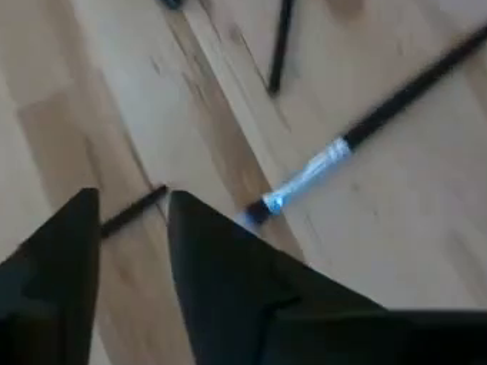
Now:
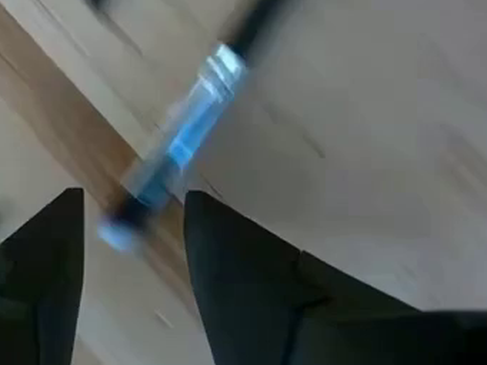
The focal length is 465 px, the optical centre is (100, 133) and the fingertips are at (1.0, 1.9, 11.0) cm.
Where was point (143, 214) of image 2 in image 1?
[263, 219]
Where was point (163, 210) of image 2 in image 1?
[272, 219]
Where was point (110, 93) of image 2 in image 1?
[263, 143]
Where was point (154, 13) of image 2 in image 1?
[304, 108]
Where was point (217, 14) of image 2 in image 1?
[342, 120]
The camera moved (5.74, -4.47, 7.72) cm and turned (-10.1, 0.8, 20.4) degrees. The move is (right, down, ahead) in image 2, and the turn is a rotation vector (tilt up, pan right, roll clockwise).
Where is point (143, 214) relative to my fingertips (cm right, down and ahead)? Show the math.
Match in image 1: (263, 219)
Lens distortion: small
Without the rotation = (263, 219) rotated by (10.1, -0.8, -20.4) degrees = (260, 77)
Parallax in y = 77 - 214 = -137 px
Pixels from centre = 77 - 133 = -56 px
Depth = (focal length * move down - pixels from centre * move ahead) / parallax = (465 * (-4.47) - (-56) * 7.72) / (-137) = (-2078.55 - (-432.32)) / (-137) = -1646.23 / (-137) = 12.0 cm
Right of the camera = (x - centre x) * depth / focal length = (143 - 100) * 12.0 / 465 = 1.1 cm
Down from the camera = (y - centre y) * depth / focal length = (214 - 133) * 12.0 / 465 = 2.1 cm
Offset = (right, down, depth) - fingertips = (1.1, 2.1, 12.0) - (1.0, 1.9, 11.0) = (0.1, 0.2, 1.0) cm
Between the fingers? maybe
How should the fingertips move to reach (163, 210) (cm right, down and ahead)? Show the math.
Match in image 1: (272, 219)
Lens distortion: small
Without the rotation = (272, 219) rotated by (10.1, -0.8, -20.4) degrees = (268, 74)
Parallax in y = 74 - 210 = -136 px
Pixels from centre = 74 - 133 = -59 px
Depth = (focal length * move down - pixels from centre * move ahead) / parallax = (465 * (-4.47) - (-59) * 7.72) / (-136) = (-2078.55 - (-455.48)) / (-136) = -1623.07 / (-136) = 11.9 cm
Right of the camera = (x - centre x) * depth / focal length = (163 - 100) * 11.9 / 465 = 1.6 cm
Down from the camera = (y - centre y) * depth / focal length = (210 - 133) * 11.9 / 465 = 2.0 cm
Offset = (right, down, depth) - fingertips = (1.6, 2.0, 11.9) - (1.0, 1.9, 11.0) = (0.6, 0.1, 0.9) cm
Between the fingers? maybe
